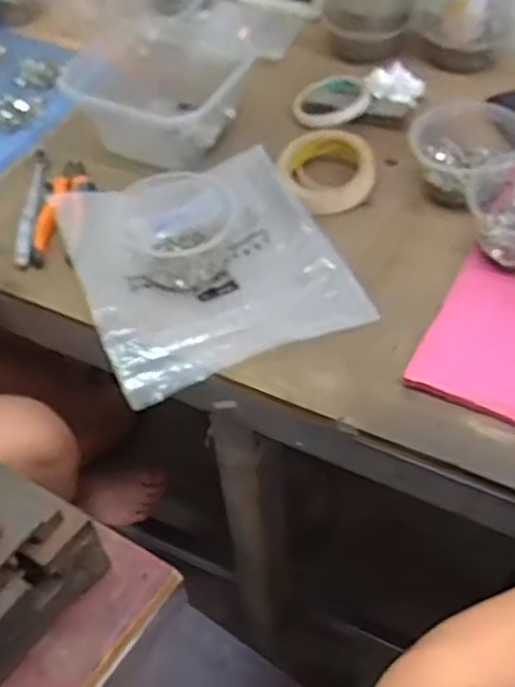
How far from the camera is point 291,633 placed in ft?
3.70

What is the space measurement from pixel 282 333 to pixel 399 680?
1.252 ft

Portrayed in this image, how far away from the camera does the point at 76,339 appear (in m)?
0.74

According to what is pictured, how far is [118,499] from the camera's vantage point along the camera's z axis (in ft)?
3.86

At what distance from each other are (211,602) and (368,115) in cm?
76.6

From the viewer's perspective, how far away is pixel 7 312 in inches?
30.37

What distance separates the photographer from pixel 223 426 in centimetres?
73.0

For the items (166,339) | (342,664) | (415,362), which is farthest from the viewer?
(342,664)

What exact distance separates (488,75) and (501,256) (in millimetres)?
346

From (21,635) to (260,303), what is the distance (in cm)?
35.9

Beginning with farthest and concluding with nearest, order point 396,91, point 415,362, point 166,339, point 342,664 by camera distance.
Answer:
point 342,664 → point 396,91 → point 166,339 → point 415,362

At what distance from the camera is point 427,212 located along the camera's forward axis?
808 millimetres

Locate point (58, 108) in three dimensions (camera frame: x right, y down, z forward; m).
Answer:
(-0.222, -0.257, 0.905)

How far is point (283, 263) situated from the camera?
73.9cm

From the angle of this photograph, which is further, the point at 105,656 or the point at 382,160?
the point at 382,160

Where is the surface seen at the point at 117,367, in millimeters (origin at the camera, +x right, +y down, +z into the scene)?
(-125, 23, 679)

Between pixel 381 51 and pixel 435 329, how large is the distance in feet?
1.58

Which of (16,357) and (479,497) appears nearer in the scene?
(479,497)

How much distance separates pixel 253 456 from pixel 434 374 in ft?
0.71

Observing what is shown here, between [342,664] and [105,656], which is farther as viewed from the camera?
[342,664]

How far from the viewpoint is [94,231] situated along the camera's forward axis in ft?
2.53

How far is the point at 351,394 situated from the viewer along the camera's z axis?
0.65m

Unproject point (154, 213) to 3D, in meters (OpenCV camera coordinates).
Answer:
(-0.103, -0.127, 0.793)
